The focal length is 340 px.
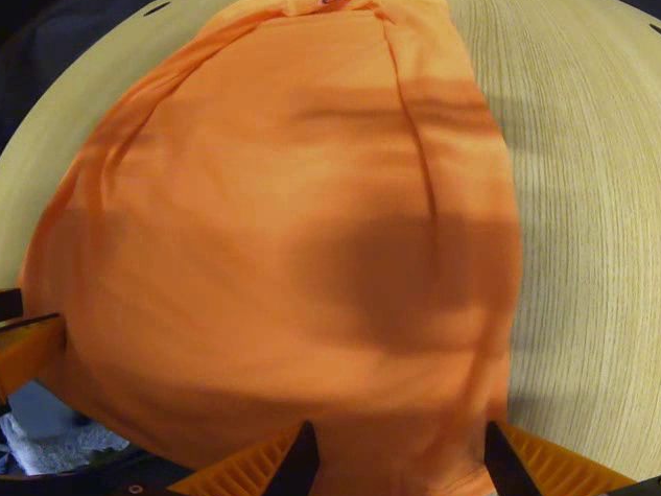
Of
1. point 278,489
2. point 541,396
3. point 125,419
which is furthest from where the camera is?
point 125,419

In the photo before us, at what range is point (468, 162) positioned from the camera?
0.148 meters

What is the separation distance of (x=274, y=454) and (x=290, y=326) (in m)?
0.064

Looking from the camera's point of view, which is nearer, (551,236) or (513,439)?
(513,439)

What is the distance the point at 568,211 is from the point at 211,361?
19.8cm

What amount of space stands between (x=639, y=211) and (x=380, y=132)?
15.4 cm

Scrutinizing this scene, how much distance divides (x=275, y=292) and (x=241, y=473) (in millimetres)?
90

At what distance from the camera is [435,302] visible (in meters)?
0.136

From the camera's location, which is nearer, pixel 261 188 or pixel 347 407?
pixel 347 407

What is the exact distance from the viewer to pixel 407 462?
11.8 cm

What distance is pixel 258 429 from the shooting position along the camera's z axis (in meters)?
0.136

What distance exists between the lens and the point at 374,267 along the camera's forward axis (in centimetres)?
14.7

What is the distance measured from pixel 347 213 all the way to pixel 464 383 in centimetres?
10.2

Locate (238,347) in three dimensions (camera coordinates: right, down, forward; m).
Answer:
(-0.045, 0.051, 0.148)

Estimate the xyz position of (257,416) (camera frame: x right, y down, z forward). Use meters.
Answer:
(-0.038, 0.088, 0.138)

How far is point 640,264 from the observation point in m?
0.120

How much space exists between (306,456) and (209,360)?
7.0cm

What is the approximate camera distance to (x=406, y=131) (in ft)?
0.531

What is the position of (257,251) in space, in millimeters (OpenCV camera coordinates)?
(-35, 1, 159)

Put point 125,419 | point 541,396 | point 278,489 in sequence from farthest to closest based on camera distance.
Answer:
point 125,419 > point 541,396 > point 278,489

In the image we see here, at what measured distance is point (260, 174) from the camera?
170 millimetres

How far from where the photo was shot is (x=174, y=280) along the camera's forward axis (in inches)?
6.56

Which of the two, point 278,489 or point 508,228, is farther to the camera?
point 508,228
